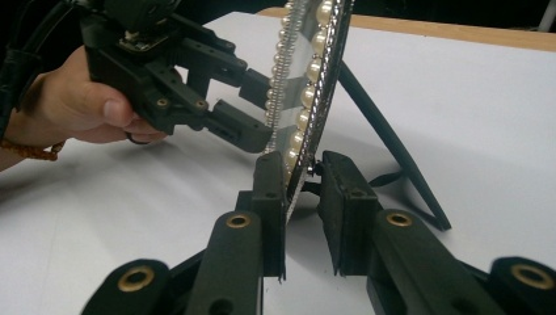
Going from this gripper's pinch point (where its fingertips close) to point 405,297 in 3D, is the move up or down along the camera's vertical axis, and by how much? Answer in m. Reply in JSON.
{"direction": "down", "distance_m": 0.020}

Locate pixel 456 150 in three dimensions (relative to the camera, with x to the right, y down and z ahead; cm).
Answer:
(13.6, -0.5, 21.5)

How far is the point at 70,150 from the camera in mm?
305

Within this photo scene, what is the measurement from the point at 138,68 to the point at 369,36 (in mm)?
315

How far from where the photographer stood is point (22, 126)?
22.9cm

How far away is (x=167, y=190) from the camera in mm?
235

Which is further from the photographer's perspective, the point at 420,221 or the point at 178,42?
the point at 178,42

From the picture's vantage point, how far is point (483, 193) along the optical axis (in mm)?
185

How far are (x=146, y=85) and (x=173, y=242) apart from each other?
10.5 centimetres

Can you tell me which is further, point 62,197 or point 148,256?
point 62,197

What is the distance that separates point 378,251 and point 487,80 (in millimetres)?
286

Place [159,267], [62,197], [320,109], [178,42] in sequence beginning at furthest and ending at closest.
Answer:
[62,197], [178,42], [320,109], [159,267]

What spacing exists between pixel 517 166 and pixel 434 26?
0.952 ft

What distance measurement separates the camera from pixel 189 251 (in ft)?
0.619

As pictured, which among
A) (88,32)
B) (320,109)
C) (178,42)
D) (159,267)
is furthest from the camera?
(178,42)

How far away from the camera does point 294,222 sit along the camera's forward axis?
19.2cm

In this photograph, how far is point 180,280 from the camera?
0.062 metres

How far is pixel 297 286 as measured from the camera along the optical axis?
16.0 centimetres

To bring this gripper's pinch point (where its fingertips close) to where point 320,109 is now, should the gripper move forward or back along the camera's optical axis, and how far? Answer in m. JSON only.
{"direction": "back", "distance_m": 0.025}

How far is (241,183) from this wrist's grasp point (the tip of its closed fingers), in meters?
0.121

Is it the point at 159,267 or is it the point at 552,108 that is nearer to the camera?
the point at 159,267

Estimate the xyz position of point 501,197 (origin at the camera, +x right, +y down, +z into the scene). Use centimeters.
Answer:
(14.3, 2.6, 18.1)

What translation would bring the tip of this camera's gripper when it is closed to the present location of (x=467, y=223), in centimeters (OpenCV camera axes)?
(10.6, 3.4, 5.9)

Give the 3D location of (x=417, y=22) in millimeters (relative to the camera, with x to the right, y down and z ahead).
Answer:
(205, -196, 413)

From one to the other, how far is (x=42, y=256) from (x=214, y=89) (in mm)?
233

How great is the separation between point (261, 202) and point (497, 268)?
0.171 feet

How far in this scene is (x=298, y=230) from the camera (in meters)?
0.187
